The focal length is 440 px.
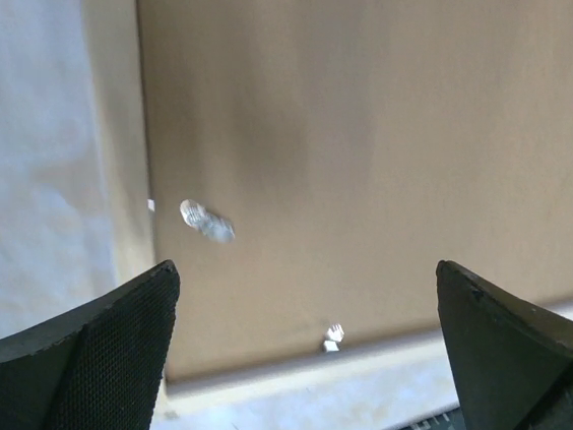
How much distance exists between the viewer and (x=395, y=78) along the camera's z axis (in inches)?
7.38

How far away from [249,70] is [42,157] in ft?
0.265

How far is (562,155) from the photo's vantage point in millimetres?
242

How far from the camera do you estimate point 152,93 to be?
6.33 inches

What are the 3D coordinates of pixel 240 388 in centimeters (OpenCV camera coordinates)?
(-2.6, 10.0, 25.3)

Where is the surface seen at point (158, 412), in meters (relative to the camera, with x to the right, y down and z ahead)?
(-0.067, 0.104, 0.234)

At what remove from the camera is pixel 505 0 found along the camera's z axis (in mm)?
185

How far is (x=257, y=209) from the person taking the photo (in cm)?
19.9

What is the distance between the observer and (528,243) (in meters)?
0.272

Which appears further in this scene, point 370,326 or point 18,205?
point 370,326

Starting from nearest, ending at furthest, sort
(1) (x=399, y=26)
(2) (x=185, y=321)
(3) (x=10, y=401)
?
1. (3) (x=10, y=401)
2. (1) (x=399, y=26)
3. (2) (x=185, y=321)

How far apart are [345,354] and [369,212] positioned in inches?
3.96

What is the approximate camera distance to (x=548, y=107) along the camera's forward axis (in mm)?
221

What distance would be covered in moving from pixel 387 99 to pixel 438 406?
25.9 cm

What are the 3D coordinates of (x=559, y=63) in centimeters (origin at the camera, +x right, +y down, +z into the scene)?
(13.5, -7.5, 21.0)

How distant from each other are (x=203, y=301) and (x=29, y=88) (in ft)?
0.381

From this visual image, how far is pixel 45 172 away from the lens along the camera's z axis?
163mm

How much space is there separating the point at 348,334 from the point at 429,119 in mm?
134

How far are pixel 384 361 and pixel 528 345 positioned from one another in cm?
21.3

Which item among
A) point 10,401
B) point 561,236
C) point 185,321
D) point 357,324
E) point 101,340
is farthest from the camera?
point 561,236

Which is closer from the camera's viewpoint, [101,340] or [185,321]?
[101,340]

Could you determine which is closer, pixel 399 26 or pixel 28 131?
pixel 28 131

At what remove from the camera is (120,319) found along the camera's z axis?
0.102 metres
